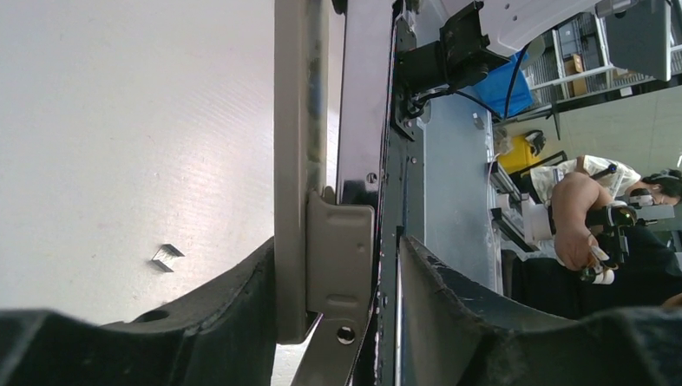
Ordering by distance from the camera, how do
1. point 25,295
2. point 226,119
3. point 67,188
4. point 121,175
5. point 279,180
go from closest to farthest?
point 279,180 → point 25,295 → point 67,188 → point 121,175 → point 226,119

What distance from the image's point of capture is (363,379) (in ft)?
1.26

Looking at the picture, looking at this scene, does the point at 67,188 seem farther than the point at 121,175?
No

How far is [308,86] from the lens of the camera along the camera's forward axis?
116 mm

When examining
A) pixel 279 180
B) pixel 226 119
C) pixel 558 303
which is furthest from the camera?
pixel 558 303

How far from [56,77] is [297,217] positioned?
7.05 inches

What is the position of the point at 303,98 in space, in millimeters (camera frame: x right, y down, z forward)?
(-11, -28, 114)

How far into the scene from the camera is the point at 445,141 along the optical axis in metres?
0.69

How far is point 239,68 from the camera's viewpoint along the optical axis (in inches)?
12.24

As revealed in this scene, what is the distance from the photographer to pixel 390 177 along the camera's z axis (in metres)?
0.50

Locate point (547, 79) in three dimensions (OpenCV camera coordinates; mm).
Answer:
(2206, -1216, 3963)

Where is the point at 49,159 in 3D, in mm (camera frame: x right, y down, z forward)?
(-150, -17, 194)

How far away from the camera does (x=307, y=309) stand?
0.388ft

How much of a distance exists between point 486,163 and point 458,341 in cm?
91.4

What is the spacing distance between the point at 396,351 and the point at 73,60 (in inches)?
16.22

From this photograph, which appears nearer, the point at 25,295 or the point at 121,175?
the point at 25,295

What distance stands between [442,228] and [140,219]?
1.604 feet

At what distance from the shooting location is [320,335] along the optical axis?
0.387 feet

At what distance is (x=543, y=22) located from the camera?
40.2cm

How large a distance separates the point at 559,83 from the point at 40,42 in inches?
180.07

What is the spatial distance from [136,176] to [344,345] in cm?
17.8

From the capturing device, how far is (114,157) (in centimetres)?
22.0

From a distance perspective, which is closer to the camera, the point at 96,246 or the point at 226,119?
the point at 96,246
